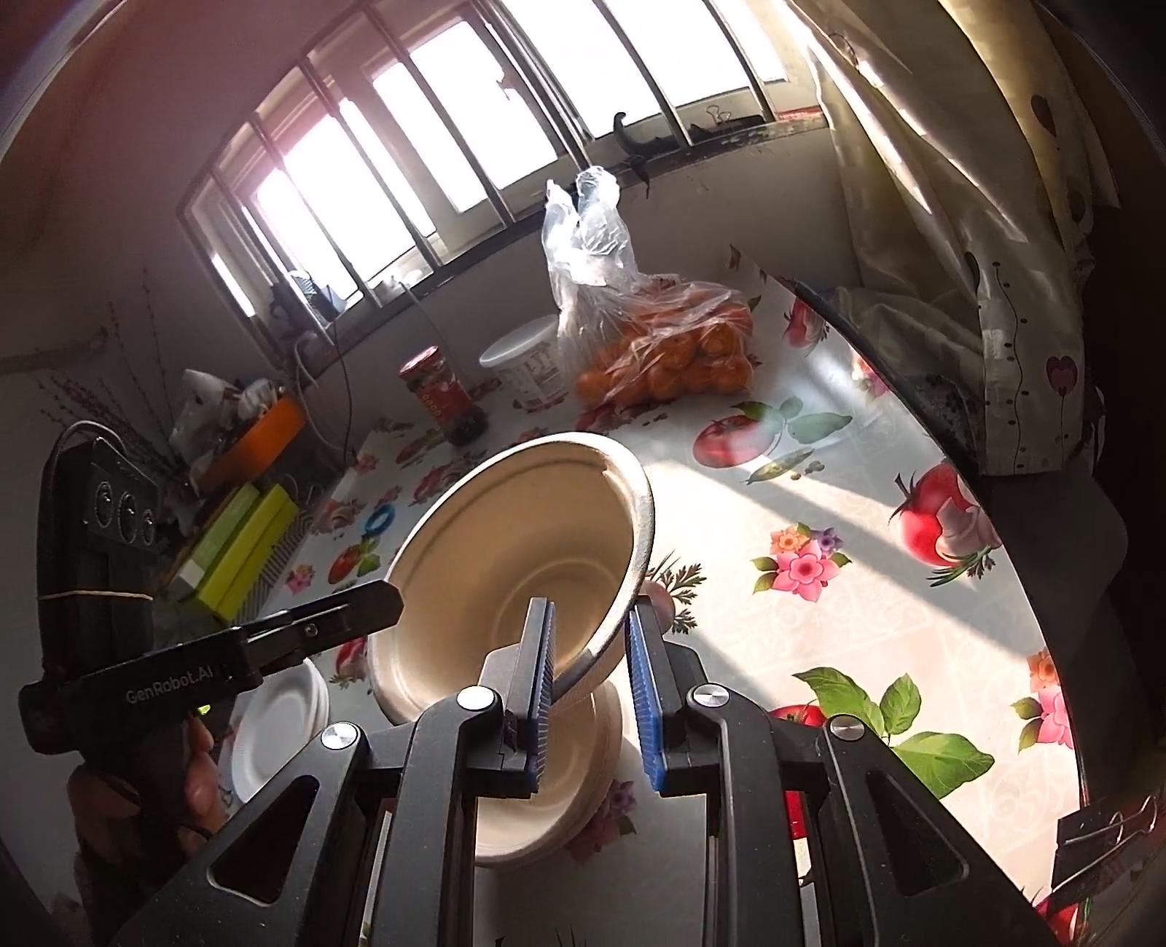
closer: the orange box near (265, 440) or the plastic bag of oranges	The plastic bag of oranges.
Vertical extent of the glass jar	0.132 m.
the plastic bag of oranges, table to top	0.213 m.
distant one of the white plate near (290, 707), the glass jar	The glass jar.
